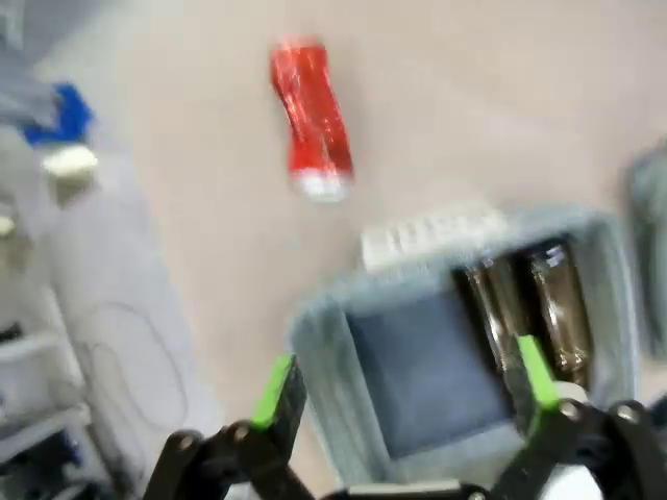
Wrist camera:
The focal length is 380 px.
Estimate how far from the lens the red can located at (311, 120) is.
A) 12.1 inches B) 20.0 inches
A) 12.1 inches
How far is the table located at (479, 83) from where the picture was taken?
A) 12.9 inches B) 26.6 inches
A) 12.9 inches
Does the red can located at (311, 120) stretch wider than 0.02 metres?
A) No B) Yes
B) Yes
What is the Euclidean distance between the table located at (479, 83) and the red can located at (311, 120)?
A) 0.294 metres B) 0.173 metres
B) 0.173 metres
